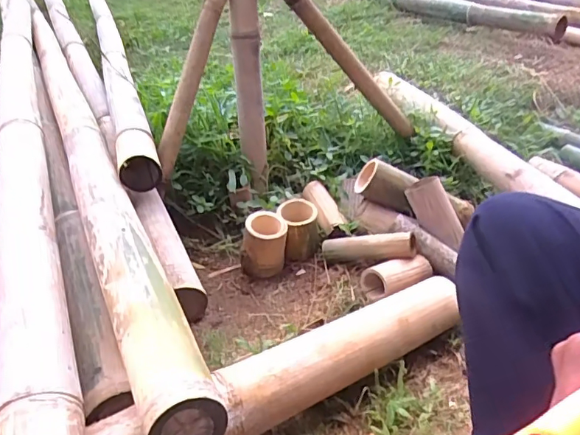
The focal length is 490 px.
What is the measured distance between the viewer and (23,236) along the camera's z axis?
63.0cm

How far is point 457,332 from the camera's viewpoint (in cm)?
79.3

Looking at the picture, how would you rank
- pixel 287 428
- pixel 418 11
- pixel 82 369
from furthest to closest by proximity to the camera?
pixel 418 11, pixel 287 428, pixel 82 369

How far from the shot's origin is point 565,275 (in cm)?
45.4

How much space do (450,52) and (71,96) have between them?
1194mm

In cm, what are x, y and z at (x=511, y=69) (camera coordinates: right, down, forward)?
(68.2, -45.6, 152.1)

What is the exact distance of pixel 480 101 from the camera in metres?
1.32

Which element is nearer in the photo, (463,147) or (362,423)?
(362,423)

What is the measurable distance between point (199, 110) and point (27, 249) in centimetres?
53.1

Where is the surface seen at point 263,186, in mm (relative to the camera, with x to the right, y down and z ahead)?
(-57, -65, 1044)

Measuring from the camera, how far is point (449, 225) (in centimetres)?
91.3

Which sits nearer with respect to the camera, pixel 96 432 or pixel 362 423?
pixel 96 432

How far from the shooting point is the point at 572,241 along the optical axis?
46.9 centimetres

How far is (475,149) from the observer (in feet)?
3.46

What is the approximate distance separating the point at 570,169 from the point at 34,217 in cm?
110.6

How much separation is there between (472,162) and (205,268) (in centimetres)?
60.2

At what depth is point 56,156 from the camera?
0.99 meters

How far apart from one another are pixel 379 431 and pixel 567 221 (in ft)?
1.21

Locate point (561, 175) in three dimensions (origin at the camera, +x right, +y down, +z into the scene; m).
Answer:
(0.611, -0.094, 1.111)

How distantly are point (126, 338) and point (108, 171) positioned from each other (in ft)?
1.18

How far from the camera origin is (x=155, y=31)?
1.89m

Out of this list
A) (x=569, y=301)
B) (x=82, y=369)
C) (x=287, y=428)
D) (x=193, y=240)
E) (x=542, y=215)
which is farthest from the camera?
(x=193, y=240)

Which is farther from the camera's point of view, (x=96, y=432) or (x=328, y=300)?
(x=328, y=300)
